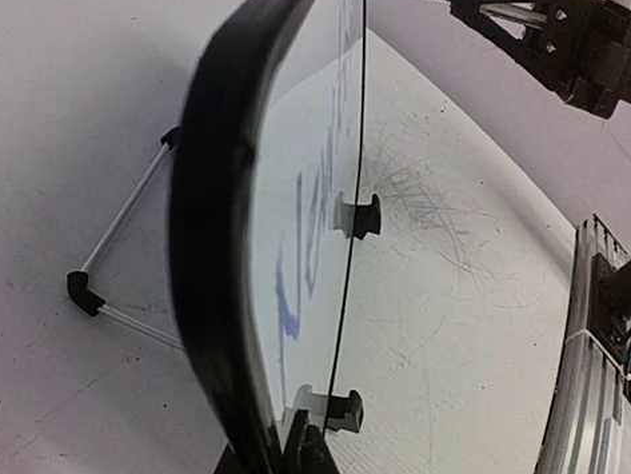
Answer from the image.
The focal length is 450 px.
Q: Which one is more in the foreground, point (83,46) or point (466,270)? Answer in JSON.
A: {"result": "point (83,46)"}
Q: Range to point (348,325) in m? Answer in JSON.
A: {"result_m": 0.300}
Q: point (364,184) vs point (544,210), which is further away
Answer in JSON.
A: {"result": "point (544,210)"}
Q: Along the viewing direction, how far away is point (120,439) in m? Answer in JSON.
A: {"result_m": 0.185}
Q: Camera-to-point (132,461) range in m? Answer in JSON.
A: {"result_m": 0.182}
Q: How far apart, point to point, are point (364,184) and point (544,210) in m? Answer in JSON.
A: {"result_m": 0.368}
